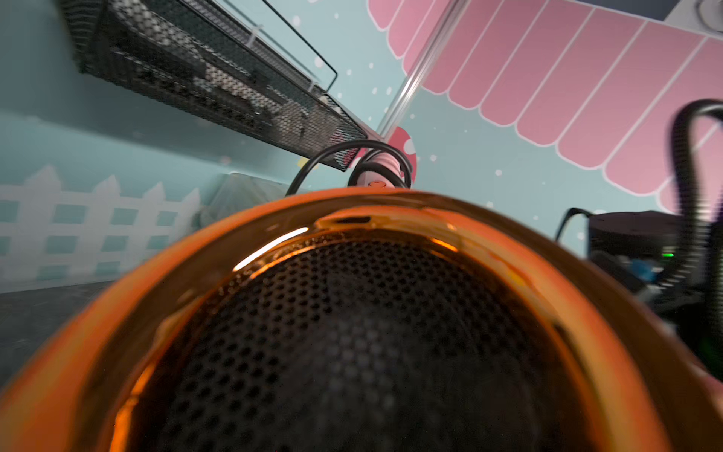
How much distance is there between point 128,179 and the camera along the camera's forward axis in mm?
393

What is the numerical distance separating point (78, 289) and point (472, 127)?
0.860 meters

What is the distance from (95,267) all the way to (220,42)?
0.401 metres

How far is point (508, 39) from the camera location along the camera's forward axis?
670 mm

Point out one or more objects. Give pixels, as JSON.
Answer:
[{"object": "black perforated grille", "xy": [352, 332]}]

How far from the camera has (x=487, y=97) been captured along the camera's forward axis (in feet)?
2.251

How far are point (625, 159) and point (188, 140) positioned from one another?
87.7cm

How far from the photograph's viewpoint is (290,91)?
1.040ft

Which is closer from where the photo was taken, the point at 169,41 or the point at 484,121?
the point at 169,41

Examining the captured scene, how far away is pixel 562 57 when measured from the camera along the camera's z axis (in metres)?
0.613

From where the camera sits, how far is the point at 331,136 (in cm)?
41.3

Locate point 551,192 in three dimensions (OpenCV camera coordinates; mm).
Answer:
(451, -60, 610)

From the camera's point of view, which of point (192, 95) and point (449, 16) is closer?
point (192, 95)

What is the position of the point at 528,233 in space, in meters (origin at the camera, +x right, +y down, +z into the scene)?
(0.034, 0.003, 0.053)

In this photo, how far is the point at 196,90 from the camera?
0.795ft

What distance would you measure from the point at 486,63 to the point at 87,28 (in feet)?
2.581

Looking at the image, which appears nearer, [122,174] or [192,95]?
[192,95]

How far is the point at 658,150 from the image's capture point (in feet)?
1.731
